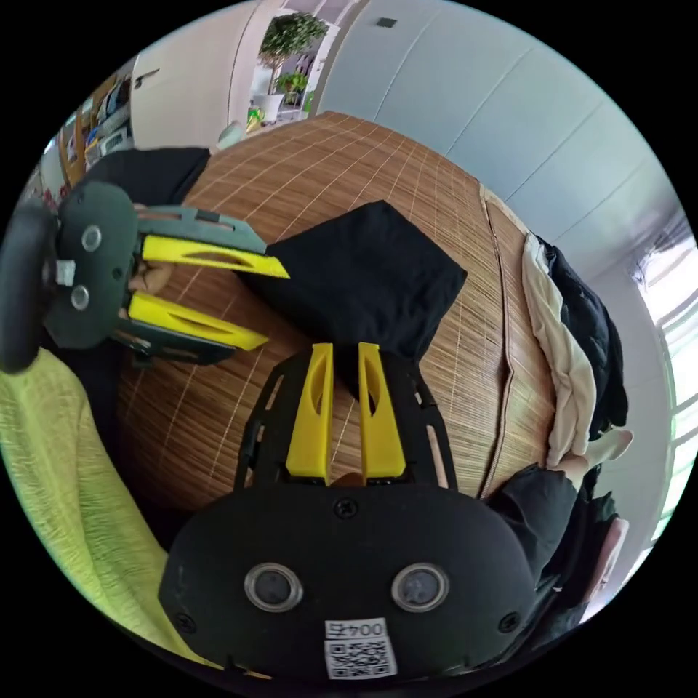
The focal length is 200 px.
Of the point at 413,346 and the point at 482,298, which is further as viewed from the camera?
the point at 482,298

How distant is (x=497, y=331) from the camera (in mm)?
337

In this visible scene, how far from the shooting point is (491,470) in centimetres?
24.5

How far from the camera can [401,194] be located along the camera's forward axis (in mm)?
386

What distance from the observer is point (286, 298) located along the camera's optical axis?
218 millimetres

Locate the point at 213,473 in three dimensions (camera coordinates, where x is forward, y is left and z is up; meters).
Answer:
(0.164, 0.147, -0.125)

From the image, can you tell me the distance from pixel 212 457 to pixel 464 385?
33.9 centimetres

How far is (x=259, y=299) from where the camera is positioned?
0.740 ft

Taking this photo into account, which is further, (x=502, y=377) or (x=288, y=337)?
(x=502, y=377)

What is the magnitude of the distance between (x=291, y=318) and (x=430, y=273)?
0.207 m

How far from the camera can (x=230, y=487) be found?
16.5 cm

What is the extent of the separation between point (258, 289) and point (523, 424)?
0.495m

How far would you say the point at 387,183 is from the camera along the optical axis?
389 mm

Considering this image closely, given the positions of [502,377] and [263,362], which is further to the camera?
[502,377]

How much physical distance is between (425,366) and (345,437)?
0.461 feet

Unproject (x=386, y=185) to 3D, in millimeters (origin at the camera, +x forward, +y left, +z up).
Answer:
(382, -82, 405)

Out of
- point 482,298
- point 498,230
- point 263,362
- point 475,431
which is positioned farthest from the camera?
point 498,230

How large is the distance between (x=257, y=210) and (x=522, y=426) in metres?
0.606

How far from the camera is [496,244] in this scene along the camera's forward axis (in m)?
0.466

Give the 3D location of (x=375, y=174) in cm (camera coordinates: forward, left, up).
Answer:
(38.9, -5.9, 45.3)

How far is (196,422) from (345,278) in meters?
0.242

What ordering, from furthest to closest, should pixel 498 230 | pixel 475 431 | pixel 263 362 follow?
pixel 498 230 > pixel 475 431 > pixel 263 362

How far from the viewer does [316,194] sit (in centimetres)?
30.4
